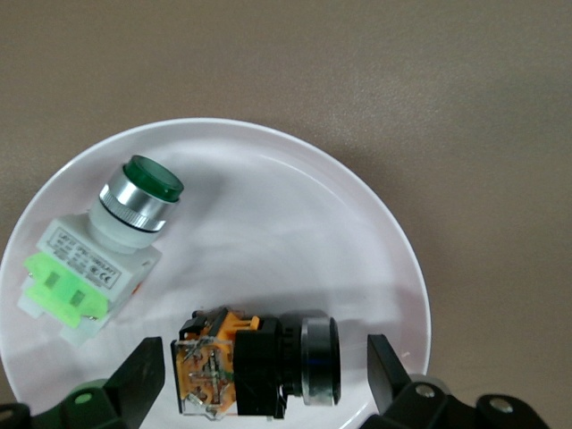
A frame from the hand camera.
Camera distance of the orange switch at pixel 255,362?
roughly 136 millimeters
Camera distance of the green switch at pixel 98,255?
roughly 129 millimeters
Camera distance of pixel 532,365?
roughly 164 millimeters
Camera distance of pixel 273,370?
roughly 135 millimeters
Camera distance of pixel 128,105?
roughly 149 millimeters
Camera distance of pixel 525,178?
roughly 150 millimeters
